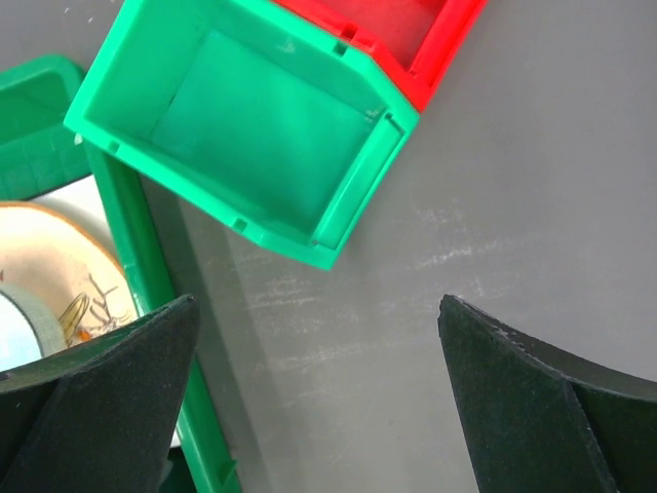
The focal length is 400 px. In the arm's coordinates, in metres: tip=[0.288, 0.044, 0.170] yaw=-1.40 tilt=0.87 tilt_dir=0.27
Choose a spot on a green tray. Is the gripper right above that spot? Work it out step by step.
Green tray: pixel (236, 103)
Where the gripper would land: (344, 275)
Offset right in the image ≈ -0.082 m
Offset up in the image ≈ 0.129 m
Image right, in the arm's axes = (cos(yaw), sin(yaw)) = (cos(-1.40), sin(-1.40)) = (0.170, -0.985)
Image up, in the arm's axes = (-sin(yaw), cos(yaw)) = (0.985, 0.170)
Move = offset right × image right + offset up × image up = -0.082 × (0.170, -0.985) + 0.129 × (0.985, 0.170) = (0.113, 0.103) m
Target = tip + move = (0.288, 0.044) + (0.113, 0.103) = (0.401, 0.147) m
Length of the move = √(0.113² + 0.103²) = 0.153 m
Lined up (within 0.02 m)? 0.153 ≥ 0.02, so no
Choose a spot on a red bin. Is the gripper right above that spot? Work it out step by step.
Red bin: pixel (414, 38)
Where the gripper would land: (344, 275)
Offset right in the image ≈ 0.049 m
Offset up in the image ≈ 0.171 m
Image right, in the arm's axes = (cos(yaw), sin(yaw)) = (cos(-1.40), sin(-1.40)) = (0.170, -0.985)
Image up, in the arm's axes = (-sin(yaw), cos(yaw)) = (0.985, 0.170)
Move = offset right × image right + offset up × image up = 0.049 × (0.170, -0.985) + 0.171 × (0.985, 0.170) = (0.177, -0.019) m
Target = tip + move = (0.288, 0.044) + (0.177, -0.019) = (0.465, 0.025) m
Length of the move = √(0.177² + (-0.019)²) = 0.178 m
Lined up (within 0.02 m)? 0.178 ≥ 0.02, so no
